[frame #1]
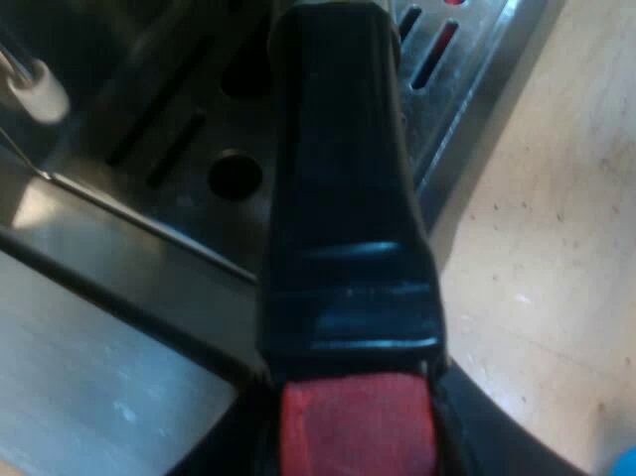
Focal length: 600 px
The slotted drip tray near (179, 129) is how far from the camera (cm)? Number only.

21.3

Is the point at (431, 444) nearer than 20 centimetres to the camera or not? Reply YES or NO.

YES

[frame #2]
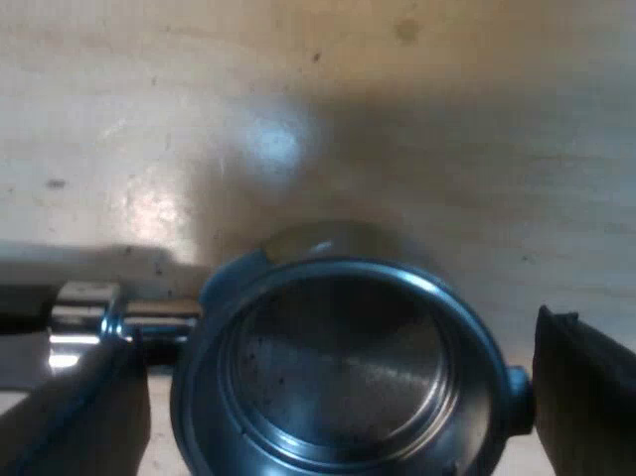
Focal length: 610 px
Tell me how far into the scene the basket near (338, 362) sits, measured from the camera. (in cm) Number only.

12.7

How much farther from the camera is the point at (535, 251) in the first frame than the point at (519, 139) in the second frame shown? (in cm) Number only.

13.0

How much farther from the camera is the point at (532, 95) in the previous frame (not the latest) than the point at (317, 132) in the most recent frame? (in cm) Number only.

16.0

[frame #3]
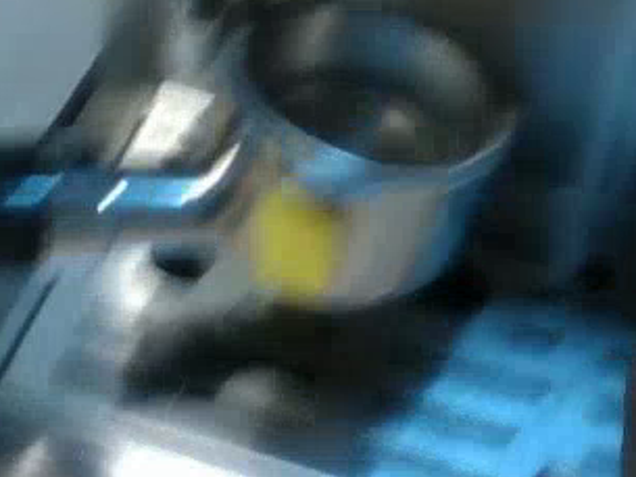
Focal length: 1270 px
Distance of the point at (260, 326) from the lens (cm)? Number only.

33.5

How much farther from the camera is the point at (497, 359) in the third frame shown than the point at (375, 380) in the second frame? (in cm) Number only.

20.6

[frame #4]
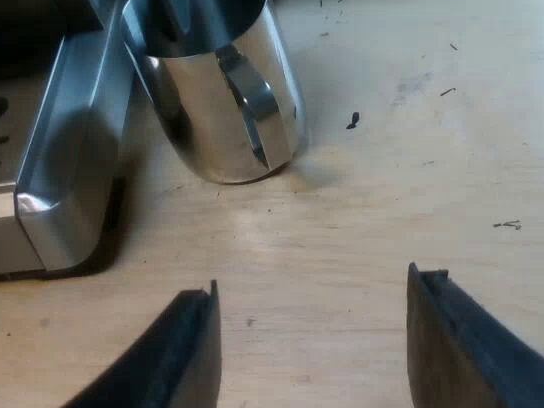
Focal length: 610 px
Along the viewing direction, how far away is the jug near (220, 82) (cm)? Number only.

27.4

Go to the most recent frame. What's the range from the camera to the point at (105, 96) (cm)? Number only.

33.8

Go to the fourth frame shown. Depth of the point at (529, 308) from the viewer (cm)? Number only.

26.4

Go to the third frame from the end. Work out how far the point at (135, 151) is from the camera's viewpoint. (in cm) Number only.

13.6

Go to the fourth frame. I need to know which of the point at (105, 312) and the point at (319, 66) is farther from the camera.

point at (319, 66)

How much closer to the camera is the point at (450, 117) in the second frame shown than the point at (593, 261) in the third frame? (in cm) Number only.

23.2

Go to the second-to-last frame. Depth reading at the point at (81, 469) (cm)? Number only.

30.6

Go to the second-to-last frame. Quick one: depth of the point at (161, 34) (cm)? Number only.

37.2

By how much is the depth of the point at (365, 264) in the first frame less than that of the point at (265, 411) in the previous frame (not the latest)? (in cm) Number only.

23.3

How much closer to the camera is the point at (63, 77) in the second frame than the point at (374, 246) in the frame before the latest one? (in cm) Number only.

11.5

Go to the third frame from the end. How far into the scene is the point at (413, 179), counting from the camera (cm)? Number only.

13.3

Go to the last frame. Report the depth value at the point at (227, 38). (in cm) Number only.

33.1

